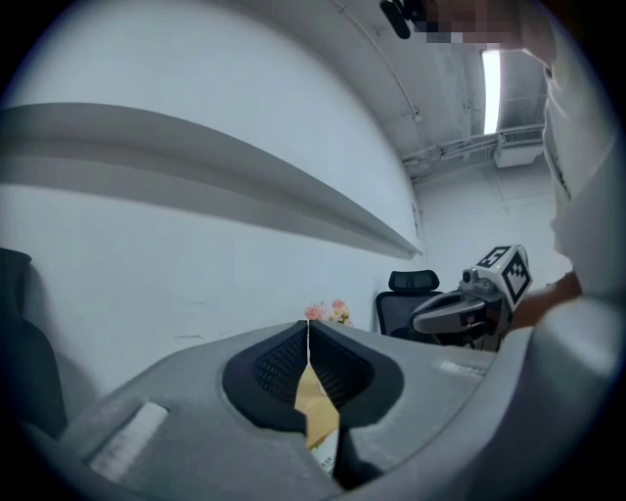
**Question:** Find the distance between the spot at (x=321, y=309) and the black chair seen at (x=406, y=295). I need it in centimeters.
**Answer:** Roughly 87.9 cm.

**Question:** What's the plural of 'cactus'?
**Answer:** Cacti or cactuses

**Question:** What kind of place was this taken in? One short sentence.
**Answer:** It's an indoor room with plain white walls and a strip light on the ceiling.

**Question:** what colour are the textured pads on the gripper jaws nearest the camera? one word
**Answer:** Black

**Question:** Of the two, the spot at (x=214, y=321) and the black chair seen at (x=406, y=295), which one is farther back?
**Answer:** I think the black chair seen at (x=406, y=295).

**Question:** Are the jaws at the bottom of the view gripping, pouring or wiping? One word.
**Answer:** Gripping

